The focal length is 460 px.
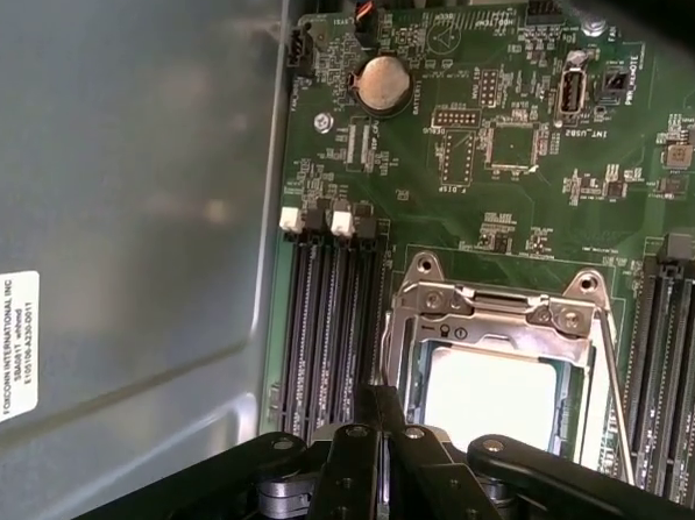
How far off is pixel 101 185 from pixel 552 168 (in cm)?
14.0

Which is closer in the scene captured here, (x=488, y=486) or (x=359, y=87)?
(x=488, y=486)

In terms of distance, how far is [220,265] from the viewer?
160 millimetres

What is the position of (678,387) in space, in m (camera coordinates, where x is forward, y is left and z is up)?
(0.149, -0.107, -0.041)

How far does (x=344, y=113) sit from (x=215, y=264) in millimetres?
78

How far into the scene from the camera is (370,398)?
5.56 inches

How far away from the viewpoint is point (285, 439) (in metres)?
0.11

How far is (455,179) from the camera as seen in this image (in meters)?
0.17

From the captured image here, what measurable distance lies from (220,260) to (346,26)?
0.10m

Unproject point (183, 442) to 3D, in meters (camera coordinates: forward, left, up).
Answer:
(0.154, 0.056, -0.062)

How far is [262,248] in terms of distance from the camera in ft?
0.61

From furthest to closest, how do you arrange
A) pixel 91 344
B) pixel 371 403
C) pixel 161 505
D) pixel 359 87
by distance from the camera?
pixel 359 87 → pixel 371 403 → pixel 91 344 → pixel 161 505

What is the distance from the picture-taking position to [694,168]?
147mm

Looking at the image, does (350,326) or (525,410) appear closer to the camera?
(525,410)

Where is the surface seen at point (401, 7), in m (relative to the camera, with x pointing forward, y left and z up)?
(0.178, -0.021, 0.098)

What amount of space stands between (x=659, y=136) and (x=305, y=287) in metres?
0.13

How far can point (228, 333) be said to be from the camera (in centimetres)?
17.0

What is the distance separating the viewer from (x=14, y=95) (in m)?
0.09

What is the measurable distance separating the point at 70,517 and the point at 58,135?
9.2 centimetres

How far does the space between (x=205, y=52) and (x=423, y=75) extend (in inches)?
3.12

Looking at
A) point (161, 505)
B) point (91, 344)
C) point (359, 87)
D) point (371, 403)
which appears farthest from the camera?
point (359, 87)

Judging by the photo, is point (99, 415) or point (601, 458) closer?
point (99, 415)

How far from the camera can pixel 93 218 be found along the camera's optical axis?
106mm
